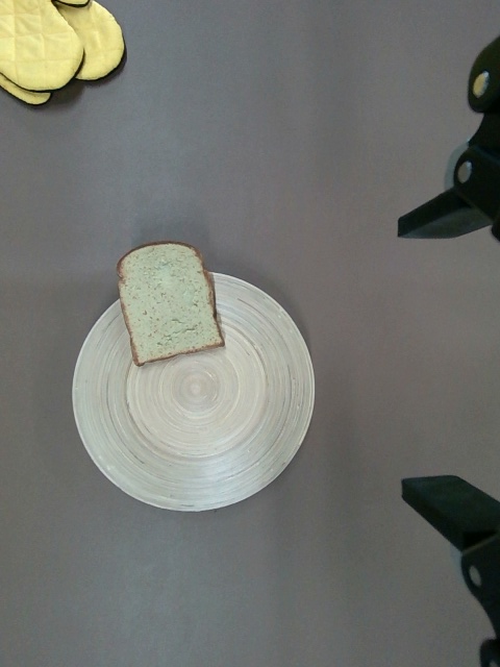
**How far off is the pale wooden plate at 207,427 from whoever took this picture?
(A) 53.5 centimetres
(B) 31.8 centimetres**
A

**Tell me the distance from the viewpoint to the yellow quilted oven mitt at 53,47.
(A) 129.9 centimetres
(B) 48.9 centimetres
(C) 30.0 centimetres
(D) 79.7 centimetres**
B

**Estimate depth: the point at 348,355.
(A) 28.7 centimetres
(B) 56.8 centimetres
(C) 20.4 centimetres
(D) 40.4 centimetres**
B

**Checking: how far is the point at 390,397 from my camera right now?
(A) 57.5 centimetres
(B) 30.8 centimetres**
A

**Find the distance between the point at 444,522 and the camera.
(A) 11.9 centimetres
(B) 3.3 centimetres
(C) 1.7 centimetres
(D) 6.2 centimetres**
A

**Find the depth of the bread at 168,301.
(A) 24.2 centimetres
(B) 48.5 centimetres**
B

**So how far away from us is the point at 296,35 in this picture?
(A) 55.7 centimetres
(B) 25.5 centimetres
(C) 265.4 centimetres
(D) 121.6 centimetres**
A

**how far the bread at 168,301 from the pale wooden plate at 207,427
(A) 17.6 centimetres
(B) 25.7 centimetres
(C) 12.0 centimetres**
A

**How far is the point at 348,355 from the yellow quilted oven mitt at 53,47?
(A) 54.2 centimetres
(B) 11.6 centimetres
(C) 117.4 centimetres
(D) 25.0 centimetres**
A

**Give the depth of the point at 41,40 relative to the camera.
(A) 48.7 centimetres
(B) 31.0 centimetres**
A

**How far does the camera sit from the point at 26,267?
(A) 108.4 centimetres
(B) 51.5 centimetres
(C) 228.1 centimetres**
B

